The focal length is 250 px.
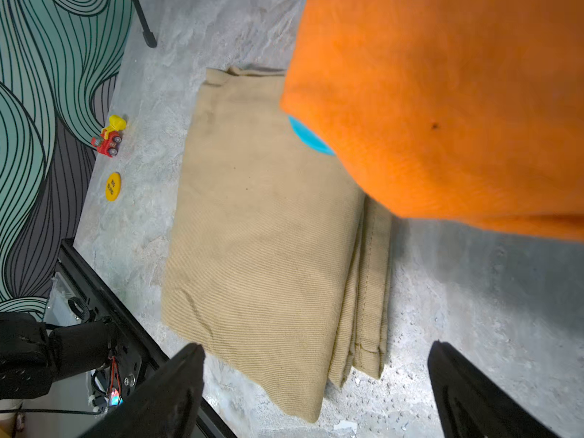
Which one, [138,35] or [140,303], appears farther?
[138,35]

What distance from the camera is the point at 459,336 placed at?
0.16 m

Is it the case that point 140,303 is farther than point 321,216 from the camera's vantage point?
Yes

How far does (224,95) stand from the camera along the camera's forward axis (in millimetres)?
269

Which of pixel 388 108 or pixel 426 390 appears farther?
pixel 426 390

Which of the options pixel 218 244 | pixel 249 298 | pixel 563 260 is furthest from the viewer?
pixel 218 244

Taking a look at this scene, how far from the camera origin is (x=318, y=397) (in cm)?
18.4

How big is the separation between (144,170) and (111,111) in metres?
0.21

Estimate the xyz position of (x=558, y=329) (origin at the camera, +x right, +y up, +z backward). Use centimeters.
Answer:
(15.4, -5.9, -13.0)

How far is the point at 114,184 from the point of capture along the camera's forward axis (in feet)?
1.54

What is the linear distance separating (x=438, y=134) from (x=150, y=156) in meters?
0.43

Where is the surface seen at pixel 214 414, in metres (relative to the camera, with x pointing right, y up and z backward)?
(-0.085, -0.202, -0.281)

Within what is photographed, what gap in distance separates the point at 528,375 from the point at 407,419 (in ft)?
0.27

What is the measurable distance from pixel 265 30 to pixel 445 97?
282 mm

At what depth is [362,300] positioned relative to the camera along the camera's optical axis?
0.18m

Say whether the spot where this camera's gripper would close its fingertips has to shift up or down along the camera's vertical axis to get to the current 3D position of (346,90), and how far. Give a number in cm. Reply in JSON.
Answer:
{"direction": "up", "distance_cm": 8.7}

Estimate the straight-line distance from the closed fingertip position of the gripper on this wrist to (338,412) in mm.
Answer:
146

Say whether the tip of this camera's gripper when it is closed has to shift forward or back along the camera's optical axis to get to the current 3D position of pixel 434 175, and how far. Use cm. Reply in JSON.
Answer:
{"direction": "back", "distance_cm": 3.3}

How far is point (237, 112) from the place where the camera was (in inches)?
10.06

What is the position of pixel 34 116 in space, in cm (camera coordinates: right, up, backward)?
(-49.4, 18.4, -51.1)

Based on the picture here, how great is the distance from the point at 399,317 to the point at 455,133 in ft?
0.50

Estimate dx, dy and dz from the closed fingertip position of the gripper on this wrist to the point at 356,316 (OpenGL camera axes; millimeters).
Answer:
(40, -17, -83)

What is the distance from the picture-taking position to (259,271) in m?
0.22

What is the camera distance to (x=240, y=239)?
0.787ft

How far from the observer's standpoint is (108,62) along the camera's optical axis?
560 millimetres

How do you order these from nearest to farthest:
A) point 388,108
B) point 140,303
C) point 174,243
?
point 388,108 < point 174,243 < point 140,303

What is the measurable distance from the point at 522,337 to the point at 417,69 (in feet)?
0.54
